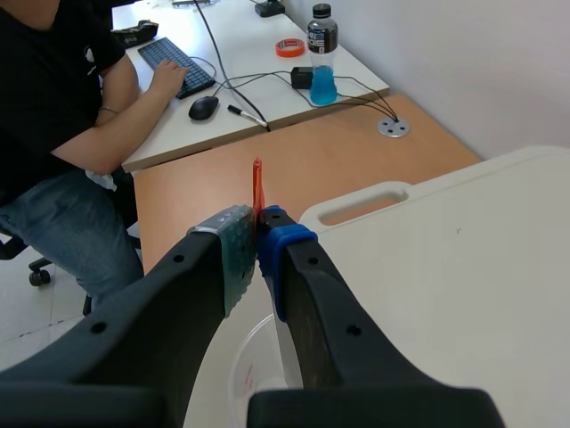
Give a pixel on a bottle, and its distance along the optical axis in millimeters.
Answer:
(322, 58), 821 millimeters

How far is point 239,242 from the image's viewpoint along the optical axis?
115mm

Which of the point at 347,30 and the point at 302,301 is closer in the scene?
the point at 302,301

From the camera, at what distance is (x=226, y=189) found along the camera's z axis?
2.403 feet

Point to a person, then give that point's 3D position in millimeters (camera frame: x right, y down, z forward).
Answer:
(62, 107), at (-487, -224, 737)

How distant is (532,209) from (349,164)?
16.85 inches

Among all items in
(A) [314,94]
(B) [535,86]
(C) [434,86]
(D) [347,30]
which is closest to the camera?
(B) [535,86]

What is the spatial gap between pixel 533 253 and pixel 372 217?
153 mm

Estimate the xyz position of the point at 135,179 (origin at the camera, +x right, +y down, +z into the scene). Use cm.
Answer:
(-34.4, -7.2, 77.6)

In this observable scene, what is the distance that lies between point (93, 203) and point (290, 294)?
0.999 metres

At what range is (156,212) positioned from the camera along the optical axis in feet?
2.316

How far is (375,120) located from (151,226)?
564 mm

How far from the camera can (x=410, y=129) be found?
32.07 inches

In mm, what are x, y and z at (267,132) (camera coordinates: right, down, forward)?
(-55, -196, 861)

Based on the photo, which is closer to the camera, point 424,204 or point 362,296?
point 362,296

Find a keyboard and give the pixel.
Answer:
(175, 61)

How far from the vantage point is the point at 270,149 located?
0.808 m

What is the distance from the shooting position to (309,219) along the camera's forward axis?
37.7 cm

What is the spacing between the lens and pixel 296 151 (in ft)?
2.613

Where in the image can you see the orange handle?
(256, 183)

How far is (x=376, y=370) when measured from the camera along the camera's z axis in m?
0.058
